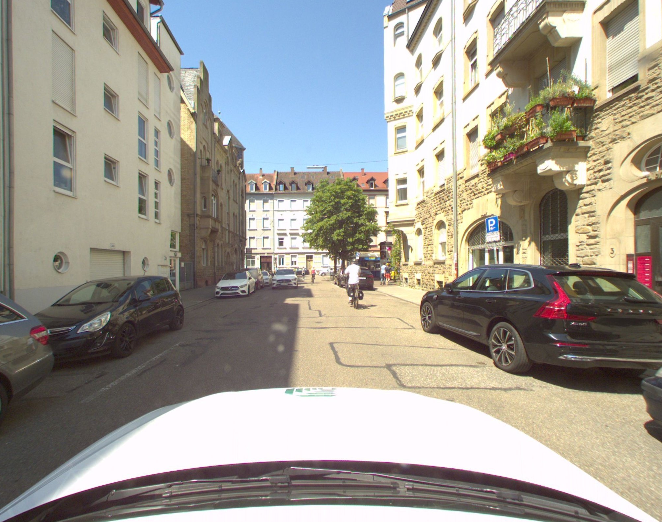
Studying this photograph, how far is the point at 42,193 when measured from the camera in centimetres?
889

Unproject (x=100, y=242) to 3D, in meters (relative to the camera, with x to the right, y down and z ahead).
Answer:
(-8.82, -0.71, 11.49)

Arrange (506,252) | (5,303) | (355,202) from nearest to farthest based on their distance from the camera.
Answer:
(5,303), (506,252), (355,202)

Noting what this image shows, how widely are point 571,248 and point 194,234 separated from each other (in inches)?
833

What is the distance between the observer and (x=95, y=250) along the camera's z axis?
1167cm

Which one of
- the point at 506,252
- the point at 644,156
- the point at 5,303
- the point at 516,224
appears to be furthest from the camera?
the point at 506,252

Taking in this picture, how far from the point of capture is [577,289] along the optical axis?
4.43 meters

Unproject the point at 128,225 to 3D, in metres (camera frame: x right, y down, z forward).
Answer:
(-9.00, -1.53, 13.43)

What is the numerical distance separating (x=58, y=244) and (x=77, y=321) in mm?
6482

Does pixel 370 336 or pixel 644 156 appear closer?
pixel 370 336

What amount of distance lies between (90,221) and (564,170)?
14.9m

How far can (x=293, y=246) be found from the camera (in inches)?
2383

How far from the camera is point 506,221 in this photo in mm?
12003

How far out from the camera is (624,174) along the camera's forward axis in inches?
305

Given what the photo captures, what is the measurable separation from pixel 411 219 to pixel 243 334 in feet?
54.9

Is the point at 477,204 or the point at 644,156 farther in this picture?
the point at 477,204

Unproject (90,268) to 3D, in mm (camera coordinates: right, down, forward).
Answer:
(-8956, 257, 11149)

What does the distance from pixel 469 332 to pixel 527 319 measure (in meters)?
1.46

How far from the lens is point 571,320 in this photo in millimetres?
4215

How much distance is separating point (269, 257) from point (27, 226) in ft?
170

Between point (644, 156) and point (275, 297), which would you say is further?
point (275, 297)

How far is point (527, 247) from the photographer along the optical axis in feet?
35.5

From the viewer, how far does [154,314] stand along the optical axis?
6679 mm
